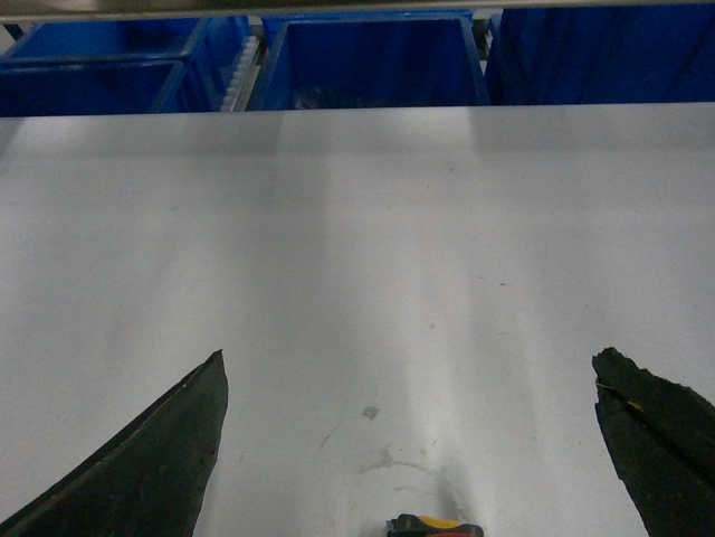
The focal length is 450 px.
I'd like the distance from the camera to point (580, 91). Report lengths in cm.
52.9 centimetres

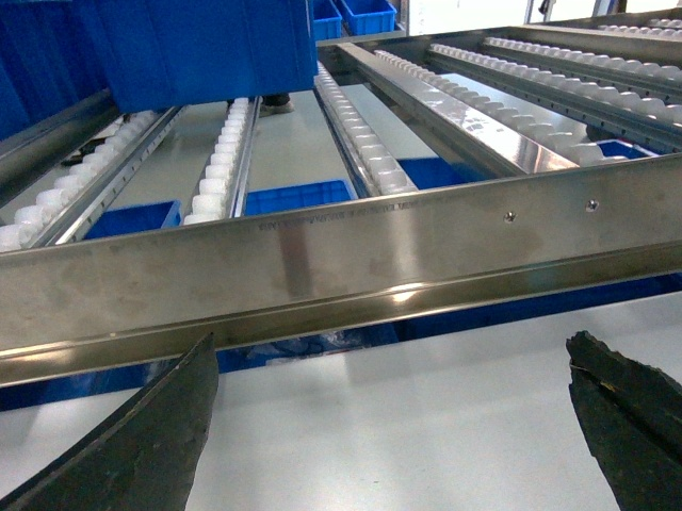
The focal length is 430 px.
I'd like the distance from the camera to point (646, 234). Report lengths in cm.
29.2 centimetres

